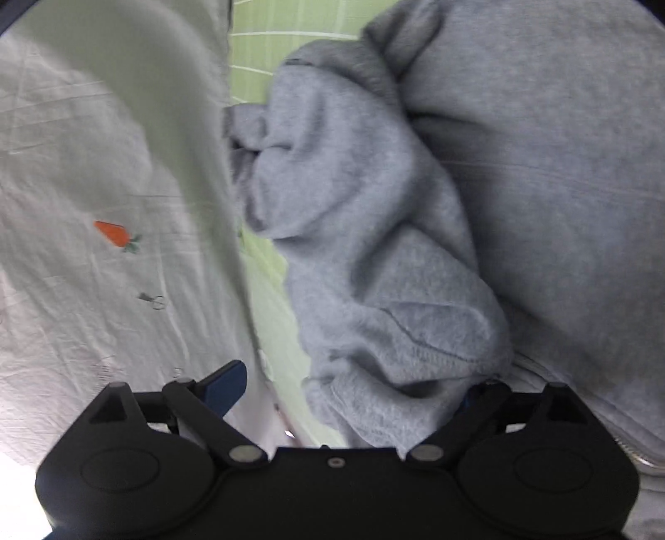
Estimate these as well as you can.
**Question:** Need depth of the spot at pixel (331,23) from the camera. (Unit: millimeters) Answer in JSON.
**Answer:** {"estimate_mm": 115}

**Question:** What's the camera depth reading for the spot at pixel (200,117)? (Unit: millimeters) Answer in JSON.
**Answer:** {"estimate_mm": 299}

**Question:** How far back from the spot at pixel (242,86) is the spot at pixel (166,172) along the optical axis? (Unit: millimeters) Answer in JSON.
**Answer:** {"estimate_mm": 76}

